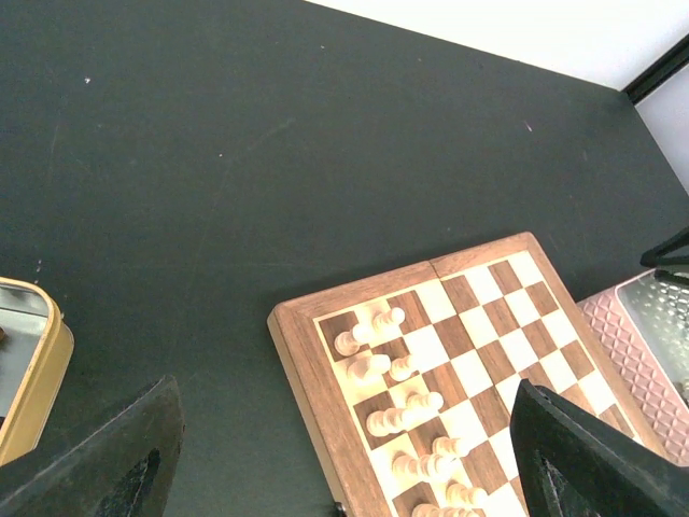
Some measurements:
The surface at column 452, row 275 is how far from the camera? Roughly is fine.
0.36 meters
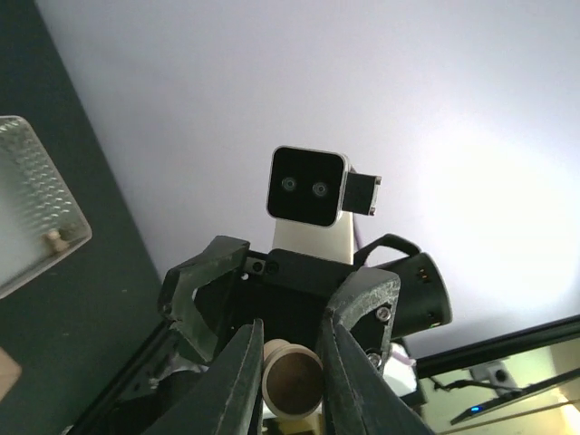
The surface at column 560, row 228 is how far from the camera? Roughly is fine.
0.70 meters
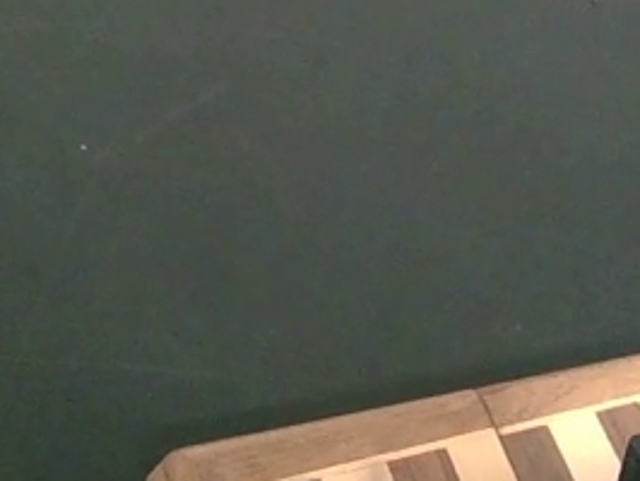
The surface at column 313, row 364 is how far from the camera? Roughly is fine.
0.41 meters
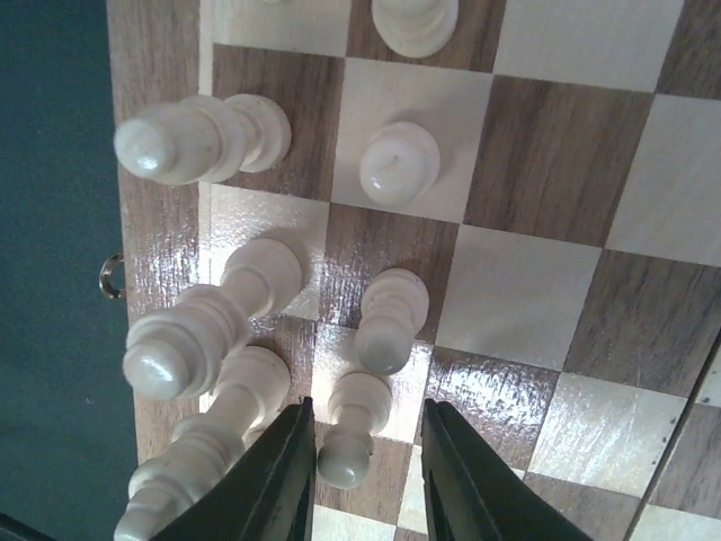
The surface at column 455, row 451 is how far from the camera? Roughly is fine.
0.07 meters
